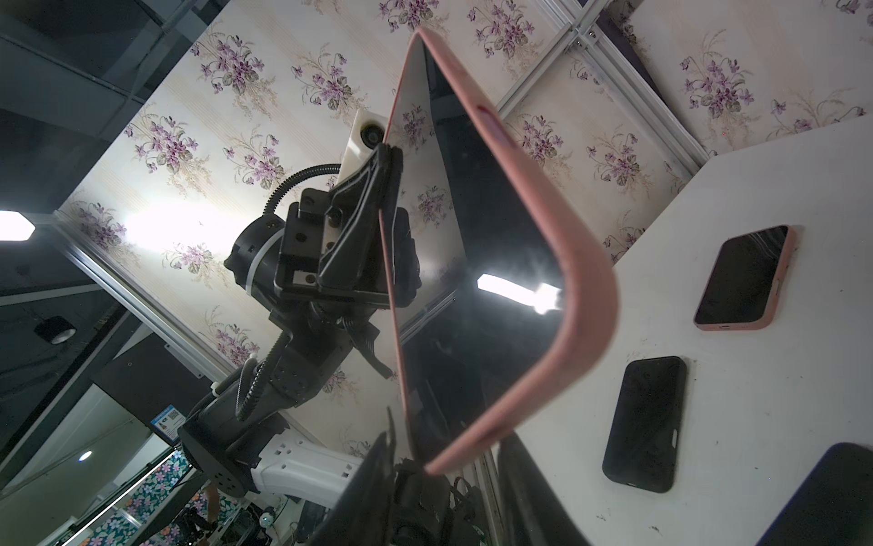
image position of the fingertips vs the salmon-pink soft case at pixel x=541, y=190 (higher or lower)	Lower.
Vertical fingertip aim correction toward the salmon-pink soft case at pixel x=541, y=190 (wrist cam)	Up.
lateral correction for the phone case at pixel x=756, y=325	Right.
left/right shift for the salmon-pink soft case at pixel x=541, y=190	18 mm to the right.
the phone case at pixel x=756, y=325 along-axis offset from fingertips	211 mm.
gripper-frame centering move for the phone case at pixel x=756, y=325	340 mm to the right / 108 mm down.
